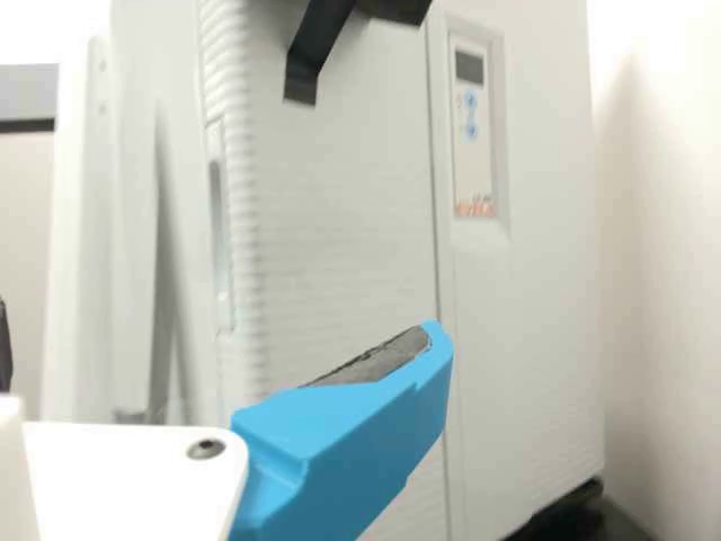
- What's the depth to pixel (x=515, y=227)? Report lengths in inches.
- 12.5 inches
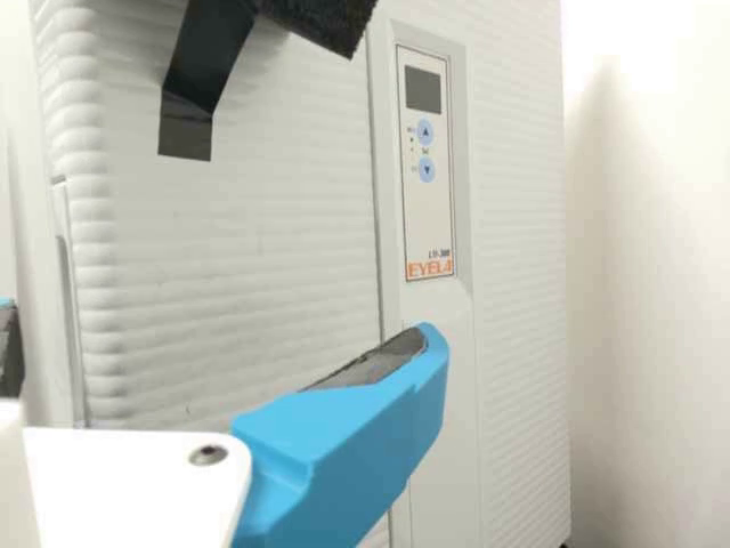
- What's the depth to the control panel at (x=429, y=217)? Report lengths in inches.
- 9.3 inches
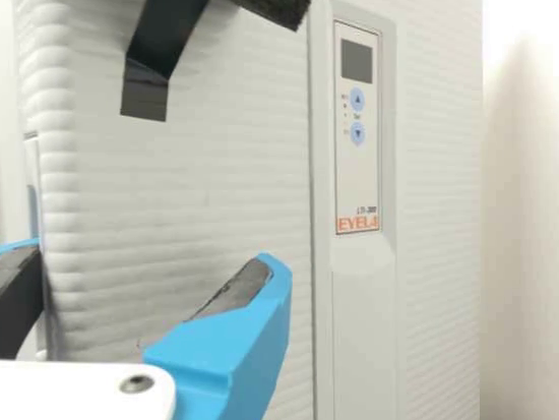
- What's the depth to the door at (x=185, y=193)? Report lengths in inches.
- 6.7 inches
